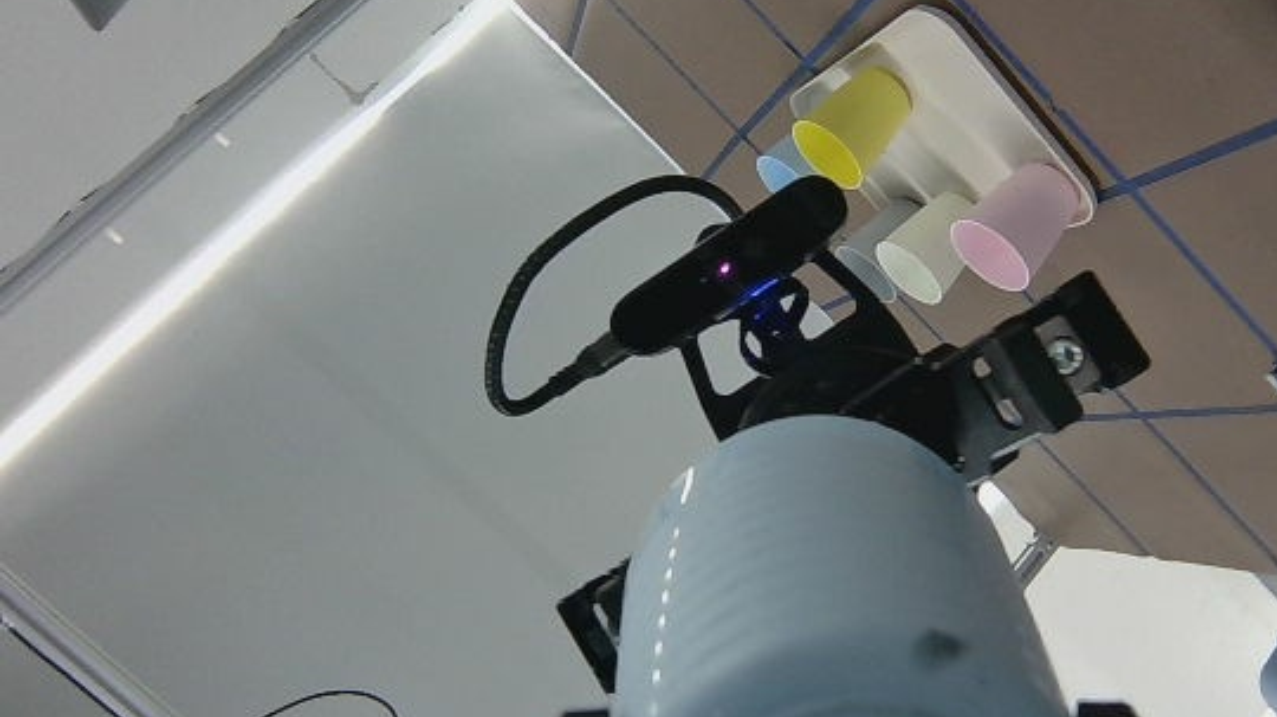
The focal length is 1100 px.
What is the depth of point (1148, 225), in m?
0.852
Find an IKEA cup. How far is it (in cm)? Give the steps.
Location: (847, 131)
Endpoints: (824, 100), (887, 146)
Span in the image = √((887 − 824)² + (146 − 100)²) = 78 px
Physical span ≈ 6.6 cm
Depth = focal length × physical span ÷ span in the image = 1100 × 6.6 ÷ 78 = 93.1 cm
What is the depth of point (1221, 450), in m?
1.043
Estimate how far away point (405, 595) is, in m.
2.366
